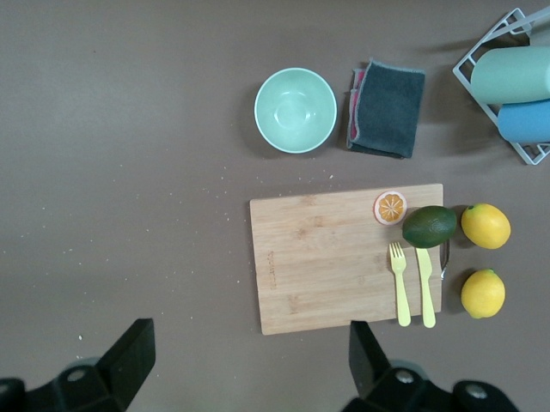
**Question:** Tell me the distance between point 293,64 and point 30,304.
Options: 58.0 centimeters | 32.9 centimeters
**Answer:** 58.0 centimeters

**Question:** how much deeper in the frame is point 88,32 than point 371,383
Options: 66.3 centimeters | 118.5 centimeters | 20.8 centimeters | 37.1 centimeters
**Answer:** 37.1 centimeters

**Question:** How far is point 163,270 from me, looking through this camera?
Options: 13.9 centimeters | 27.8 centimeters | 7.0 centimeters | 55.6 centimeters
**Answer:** 55.6 centimeters

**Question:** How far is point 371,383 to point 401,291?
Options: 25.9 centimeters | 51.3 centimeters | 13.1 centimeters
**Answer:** 51.3 centimeters

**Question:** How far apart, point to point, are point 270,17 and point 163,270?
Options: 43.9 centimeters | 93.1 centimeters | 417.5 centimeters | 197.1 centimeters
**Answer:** 43.9 centimeters

